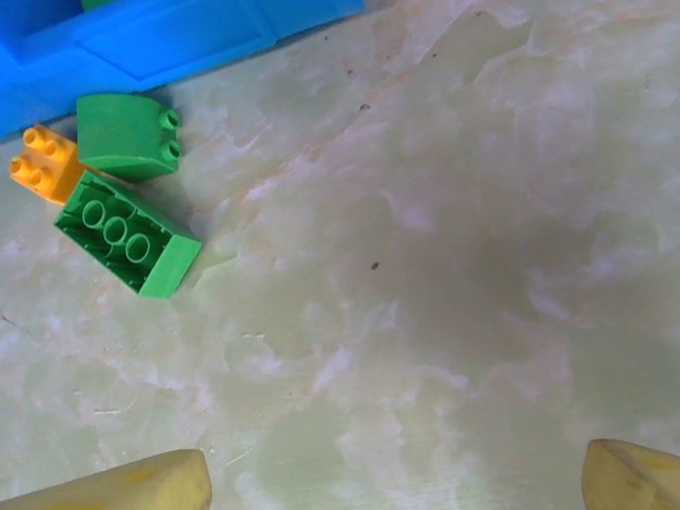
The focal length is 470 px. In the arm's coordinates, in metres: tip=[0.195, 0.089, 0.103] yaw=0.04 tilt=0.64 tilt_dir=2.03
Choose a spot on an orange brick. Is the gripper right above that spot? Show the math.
Orange brick: at (41, 161)
Where the gripper would land: (464, 409)
Error right in the picture ≈ -0.200 m
Error up in the picture ≈ 0.120 m
Picture right, in the arm's axes = (cos(yaw), sin(yaw)) = (cos(0.04), sin(0.04)) = (0.999, 0.040)
Picture up, in the arm's axes = (-sin(yaw), cos(yaw)) = (-0.040, 0.999)
Move = error right × picture right + error up × picture up = -0.200 × (0.999, 0.040) + 0.120 × (-0.040, 0.999) = (-0.205, 0.112) m
Goal = tip + move = (0.195, 0.089) + (-0.205, 0.112) = (-0.010, 0.201) m
Distance to move = √((-0.205)² + 0.112²) = 0.234 m
Lined up (within 0.02 m)? 0.234 ≥ 0.02, so no
